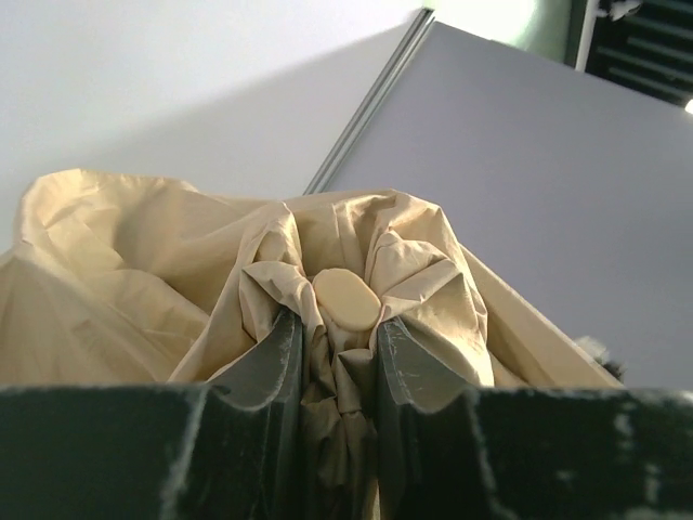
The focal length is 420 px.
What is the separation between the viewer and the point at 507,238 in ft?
2.72

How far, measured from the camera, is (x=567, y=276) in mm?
775

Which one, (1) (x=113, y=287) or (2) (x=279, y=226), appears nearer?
(2) (x=279, y=226)

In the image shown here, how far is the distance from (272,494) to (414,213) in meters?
0.10

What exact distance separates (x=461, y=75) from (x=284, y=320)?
0.94 metres

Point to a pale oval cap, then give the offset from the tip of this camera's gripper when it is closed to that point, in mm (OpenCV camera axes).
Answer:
[344,298], offset (1, -6, -32)

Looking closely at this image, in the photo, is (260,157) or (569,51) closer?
(260,157)

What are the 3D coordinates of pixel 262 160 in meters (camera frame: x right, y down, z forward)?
(-0.173, -0.192, 0.841)

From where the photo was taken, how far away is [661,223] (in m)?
0.73

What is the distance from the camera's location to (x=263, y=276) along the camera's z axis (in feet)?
0.38

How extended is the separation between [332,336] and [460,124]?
88.6 centimetres

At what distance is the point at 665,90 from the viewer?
7.779ft

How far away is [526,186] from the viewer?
831 mm

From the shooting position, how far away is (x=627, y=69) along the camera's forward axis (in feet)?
7.83

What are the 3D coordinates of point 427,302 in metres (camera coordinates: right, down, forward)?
(0.023, 0.013, 0.125)

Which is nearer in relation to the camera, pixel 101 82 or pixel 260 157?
pixel 101 82

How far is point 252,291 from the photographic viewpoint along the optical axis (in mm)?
119

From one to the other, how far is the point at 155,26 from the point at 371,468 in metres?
0.63
